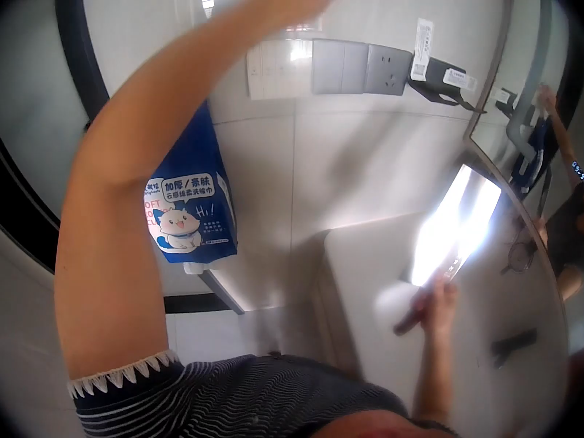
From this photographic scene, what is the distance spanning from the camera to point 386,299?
0.496 m

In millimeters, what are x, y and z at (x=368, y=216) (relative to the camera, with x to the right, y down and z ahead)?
(209, -6, 587)

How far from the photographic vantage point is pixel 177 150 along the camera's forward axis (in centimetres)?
27.9

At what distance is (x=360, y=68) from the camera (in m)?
0.263

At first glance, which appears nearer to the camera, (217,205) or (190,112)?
(190,112)

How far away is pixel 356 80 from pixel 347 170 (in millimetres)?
206

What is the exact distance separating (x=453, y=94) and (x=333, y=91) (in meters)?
0.272

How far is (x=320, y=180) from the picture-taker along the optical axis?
1.530 feet

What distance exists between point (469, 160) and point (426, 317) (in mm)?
517

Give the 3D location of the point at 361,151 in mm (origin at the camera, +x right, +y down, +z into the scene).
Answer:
(140, -133, 419)

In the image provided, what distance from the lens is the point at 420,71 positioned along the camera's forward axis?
278 mm

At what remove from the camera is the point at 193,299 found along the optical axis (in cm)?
122.7

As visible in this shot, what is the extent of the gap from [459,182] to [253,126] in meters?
0.506

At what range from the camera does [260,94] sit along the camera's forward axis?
0.900 ft

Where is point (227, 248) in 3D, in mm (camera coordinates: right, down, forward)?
(-120, 56, 408)

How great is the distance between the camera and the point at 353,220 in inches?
23.17

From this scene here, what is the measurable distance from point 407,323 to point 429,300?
5.8 centimetres

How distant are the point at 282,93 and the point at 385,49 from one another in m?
0.179

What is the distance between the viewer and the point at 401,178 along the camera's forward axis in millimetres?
506
